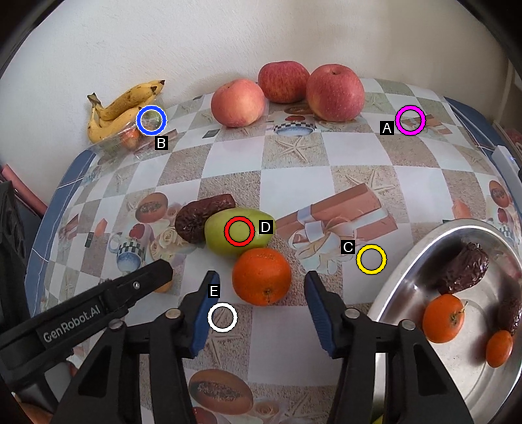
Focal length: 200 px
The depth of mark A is 205 mm.
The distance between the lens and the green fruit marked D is 135 mm.
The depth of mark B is 296 mm.
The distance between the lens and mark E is 142 mm.
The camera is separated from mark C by 136 mm.
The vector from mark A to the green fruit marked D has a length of 292 mm.
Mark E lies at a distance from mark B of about 351 mm.
